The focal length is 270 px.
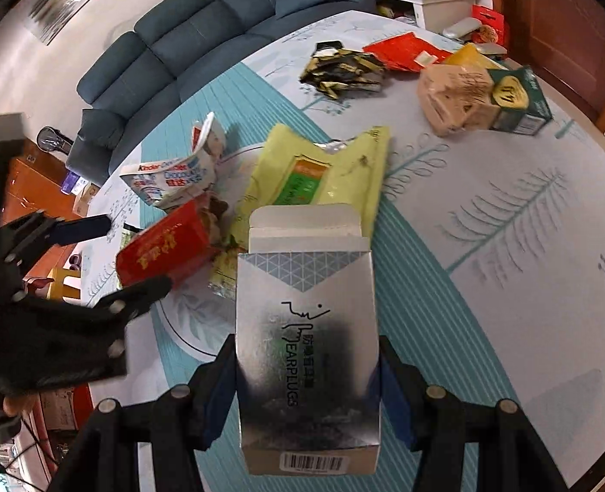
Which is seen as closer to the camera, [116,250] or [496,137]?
[496,137]

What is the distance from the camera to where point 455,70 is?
0.139 metres

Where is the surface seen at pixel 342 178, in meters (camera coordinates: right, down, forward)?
(0.027, -0.047, 0.175)

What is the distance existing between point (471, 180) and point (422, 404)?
0.523ft

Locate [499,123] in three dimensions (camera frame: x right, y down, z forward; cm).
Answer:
(15.9, -10.5, 15.3)

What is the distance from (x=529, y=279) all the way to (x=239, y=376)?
0.175m

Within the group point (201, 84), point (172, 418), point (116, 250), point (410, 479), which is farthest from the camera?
point (201, 84)

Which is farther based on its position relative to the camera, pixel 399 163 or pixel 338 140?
pixel 338 140

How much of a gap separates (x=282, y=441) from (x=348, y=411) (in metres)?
0.030

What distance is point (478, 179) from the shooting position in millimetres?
156

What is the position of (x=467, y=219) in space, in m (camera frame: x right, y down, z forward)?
(0.109, -0.020, 0.150)

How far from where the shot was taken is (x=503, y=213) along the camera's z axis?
14.1 cm

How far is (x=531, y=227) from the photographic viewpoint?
129mm

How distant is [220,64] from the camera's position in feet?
3.647

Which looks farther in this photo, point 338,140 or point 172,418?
point 338,140

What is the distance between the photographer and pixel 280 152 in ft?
0.642

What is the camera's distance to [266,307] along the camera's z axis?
108mm

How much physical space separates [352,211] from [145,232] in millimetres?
156

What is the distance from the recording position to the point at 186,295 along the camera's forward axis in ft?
0.696

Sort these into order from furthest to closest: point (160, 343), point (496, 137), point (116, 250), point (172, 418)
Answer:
point (116, 250) → point (160, 343) → point (496, 137) → point (172, 418)

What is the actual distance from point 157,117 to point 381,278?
1490 mm

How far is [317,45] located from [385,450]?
33.9 centimetres

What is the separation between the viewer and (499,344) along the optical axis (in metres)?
0.114
